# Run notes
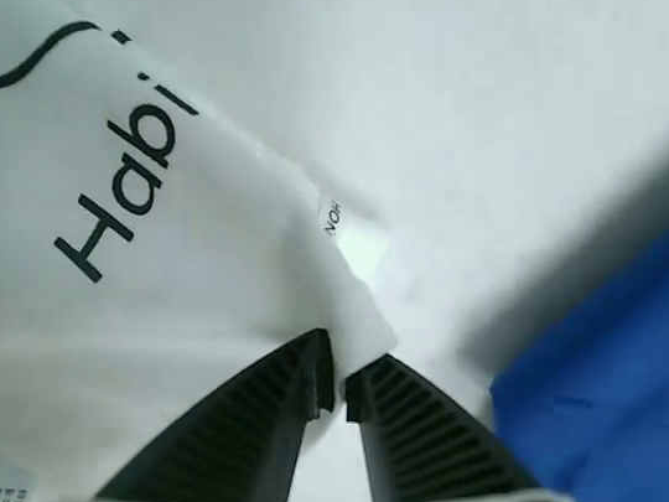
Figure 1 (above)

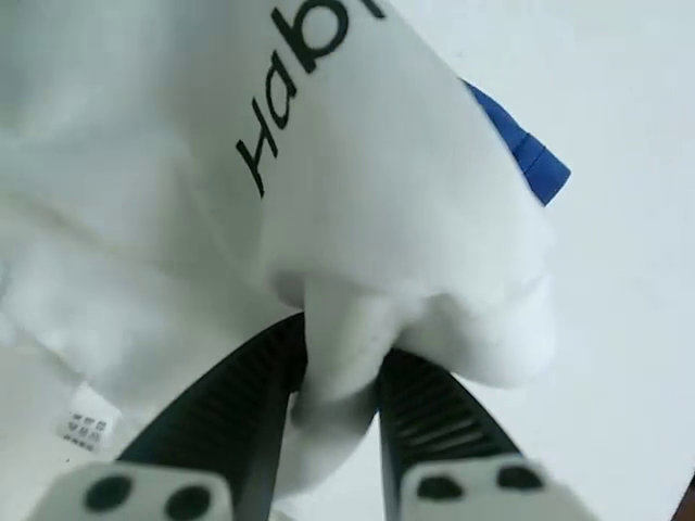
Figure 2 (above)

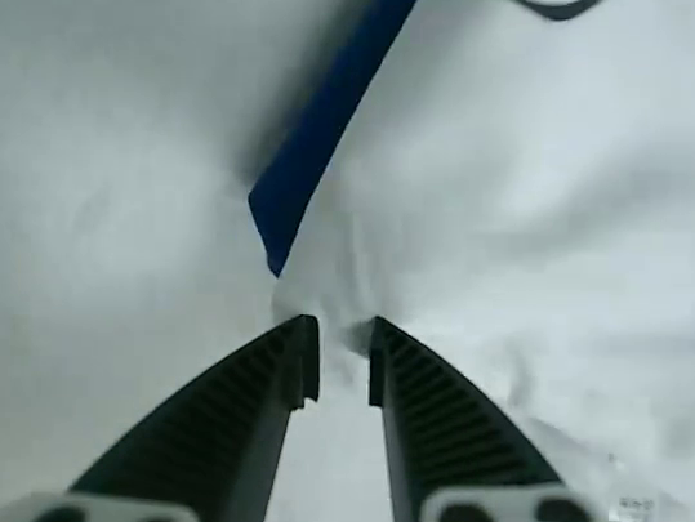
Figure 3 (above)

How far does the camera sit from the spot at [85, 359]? 19.7 cm
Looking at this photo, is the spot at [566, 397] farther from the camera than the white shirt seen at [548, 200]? yes
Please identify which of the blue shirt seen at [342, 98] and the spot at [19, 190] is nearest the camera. the blue shirt seen at [342, 98]
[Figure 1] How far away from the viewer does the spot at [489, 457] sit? 8.0 cm
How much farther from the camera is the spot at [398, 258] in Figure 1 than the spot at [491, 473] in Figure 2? 11.4 cm
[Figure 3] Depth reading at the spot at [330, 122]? 14.2 cm
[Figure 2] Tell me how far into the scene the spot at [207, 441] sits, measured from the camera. 8.6 cm
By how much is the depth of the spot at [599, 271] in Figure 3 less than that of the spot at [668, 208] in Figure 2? 10.0 cm
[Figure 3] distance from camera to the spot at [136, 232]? 17.9 cm
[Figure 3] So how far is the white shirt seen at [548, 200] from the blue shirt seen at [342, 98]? 6.1 cm
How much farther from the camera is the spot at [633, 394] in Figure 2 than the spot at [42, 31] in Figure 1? 14.7 cm
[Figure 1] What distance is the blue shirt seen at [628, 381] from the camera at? 16.3 cm
